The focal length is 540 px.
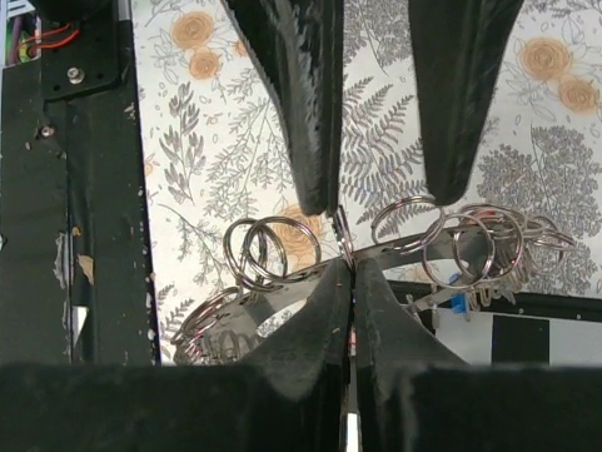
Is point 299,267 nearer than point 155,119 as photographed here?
Yes

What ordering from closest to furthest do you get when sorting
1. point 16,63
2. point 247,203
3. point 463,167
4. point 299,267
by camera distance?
point 463,167 → point 299,267 → point 247,203 → point 16,63

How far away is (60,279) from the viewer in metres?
0.433

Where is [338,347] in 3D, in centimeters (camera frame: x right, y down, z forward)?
(0.6, 1.9, 8.8)

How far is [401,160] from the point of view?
16.03 inches

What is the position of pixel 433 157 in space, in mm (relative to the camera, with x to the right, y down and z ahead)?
(32, -17, 128)

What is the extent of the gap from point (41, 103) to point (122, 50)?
0.271 ft

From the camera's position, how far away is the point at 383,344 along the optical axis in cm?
8.7

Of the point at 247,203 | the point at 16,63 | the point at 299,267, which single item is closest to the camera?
the point at 299,267

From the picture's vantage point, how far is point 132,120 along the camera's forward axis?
1.539 feet

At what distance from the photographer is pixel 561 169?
378mm

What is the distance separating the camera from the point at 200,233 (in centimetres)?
42.4

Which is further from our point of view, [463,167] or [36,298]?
[36,298]

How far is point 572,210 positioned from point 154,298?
1.023 feet

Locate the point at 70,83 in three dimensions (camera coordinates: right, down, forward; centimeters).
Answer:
(-19.8, -12.4, 48.5)

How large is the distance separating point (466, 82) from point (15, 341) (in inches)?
16.35

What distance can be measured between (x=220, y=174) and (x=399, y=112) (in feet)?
0.492

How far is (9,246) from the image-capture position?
0.453 metres

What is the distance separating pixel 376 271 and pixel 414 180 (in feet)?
0.918

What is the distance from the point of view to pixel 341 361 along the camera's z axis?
0.083 m

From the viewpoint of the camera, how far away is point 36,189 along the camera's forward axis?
0.463 meters

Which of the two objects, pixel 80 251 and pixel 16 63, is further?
pixel 16 63

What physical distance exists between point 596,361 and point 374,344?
294 millimetres
